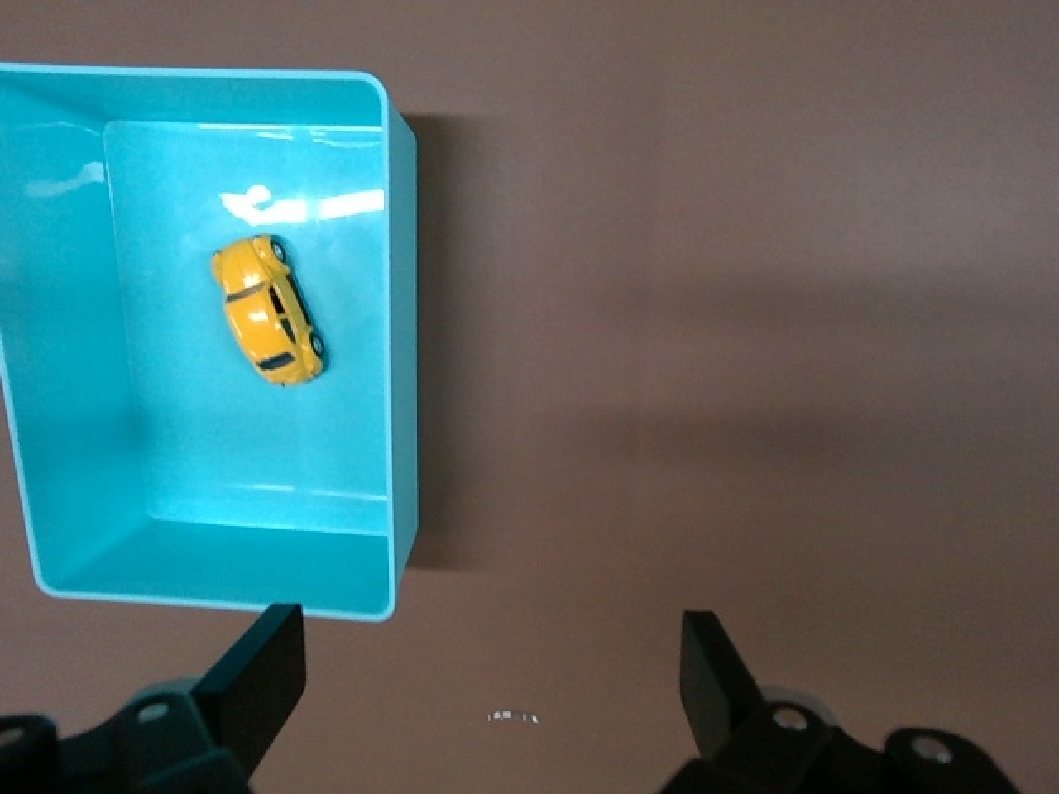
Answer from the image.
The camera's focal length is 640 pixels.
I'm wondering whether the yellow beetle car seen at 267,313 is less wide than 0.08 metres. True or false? true
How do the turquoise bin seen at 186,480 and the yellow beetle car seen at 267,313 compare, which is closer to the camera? the yellow beetle car
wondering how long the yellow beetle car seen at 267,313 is 0.104 metres
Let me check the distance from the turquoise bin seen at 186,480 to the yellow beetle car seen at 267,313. 0.171 metres
